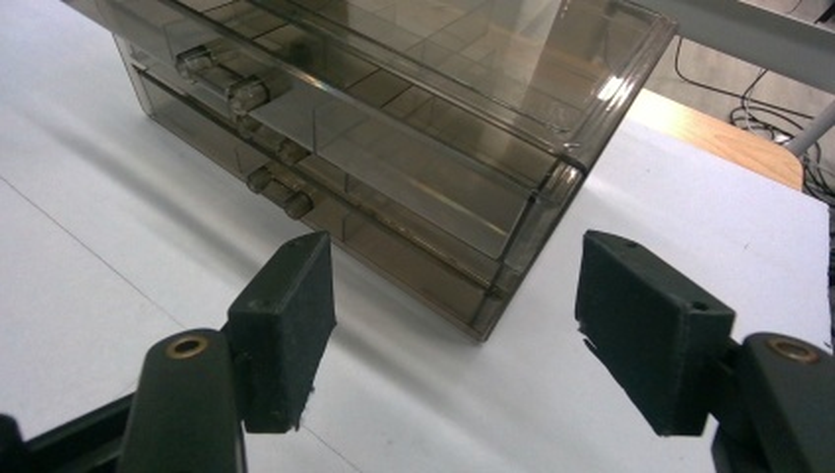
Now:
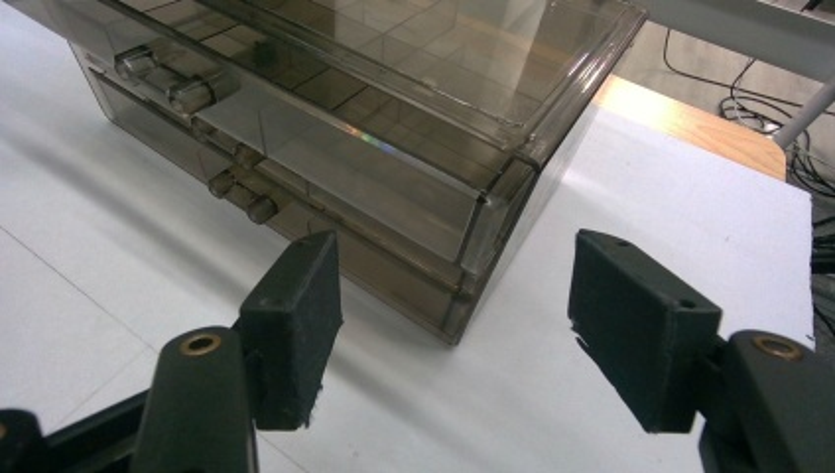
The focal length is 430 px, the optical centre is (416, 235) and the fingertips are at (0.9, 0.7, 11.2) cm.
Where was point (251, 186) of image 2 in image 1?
[286, 182]
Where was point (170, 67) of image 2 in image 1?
[227, 67]
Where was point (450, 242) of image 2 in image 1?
[493, 240]
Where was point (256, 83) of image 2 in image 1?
[313, 83]
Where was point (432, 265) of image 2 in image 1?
[467, 262]
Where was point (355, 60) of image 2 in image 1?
[403, 62]
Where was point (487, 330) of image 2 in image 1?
[515, 327]
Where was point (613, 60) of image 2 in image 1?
[648, 70]
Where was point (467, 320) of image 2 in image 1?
[499, 317]
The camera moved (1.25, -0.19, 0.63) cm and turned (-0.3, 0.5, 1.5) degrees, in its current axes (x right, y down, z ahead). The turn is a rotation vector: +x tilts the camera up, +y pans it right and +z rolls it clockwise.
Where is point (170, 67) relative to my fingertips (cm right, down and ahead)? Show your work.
Same point in image 1: (227, 67)
Lens distortion: small
With the camera's turn undone = (227, 67) rotated by (0.3, -0.5, -1.5) degrees = (218, 69)
Parallax in x = 218 - 170 = 48 px
Pixels from centre = 218 - 416 = -198 px
Depth = (focal length × move right - pixels from centre × move ahead) / parallax = (430 × 1.25 - (-198) × 0.63) / 48 = (537.5 - (-124.74)) / 48 = 662.24 / 48 = 13.8 cm
Right of the camera = (x - centre x) × depth / focal length = (170 - 416) × 13.8 / 430 = -7.9 cm
Down from the camera = (y - centre y) × depth / focal length = (67 - 235) × 13.8 / 430 = -5.4 cm
Offset = (right, down, depth) - fingertips = (-7.9, -5.4, 13.8) - (0.9, 0.7, 11.2) = (-8.8, -6.1, 2.6) cm
Between the fingers? no
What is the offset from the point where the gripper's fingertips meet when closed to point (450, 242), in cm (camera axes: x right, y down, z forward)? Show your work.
Same point in image 1: (493, 240)
Lens distortion: small
With the camera's turn undone = (493, 240) rotated by (0.3, -0.5, -1.5) degrees = (489, 236)
Parallax in x = 489 - 450 = 39 px
Pixels from centre = 489 - 416 = 73 px
Depth = (focal length × move right - pixels from centre × move ahead) / parallax = (430 × 1.25 - 73 × 0.63) / 39 = (537.5 - 45.99) / 39 = 491.51 / 39 = 12.6 cm
Right of the camera = (x - centre x) × depth / focal length = (450 - 416) × 12.6 / 430 = 1.0 cm
Down from the camera = (y - centre y) × depth / focal length = (242 - 235) × 12.6 / 430 = 0.2 cm
Offset = (right, down, depth) - fingertips = (1.0, 0.2, 12.6) - (0.9, 0.7, 11.2) = (0.1, -0.5, 1.4) cm
Between the fingers? maybe
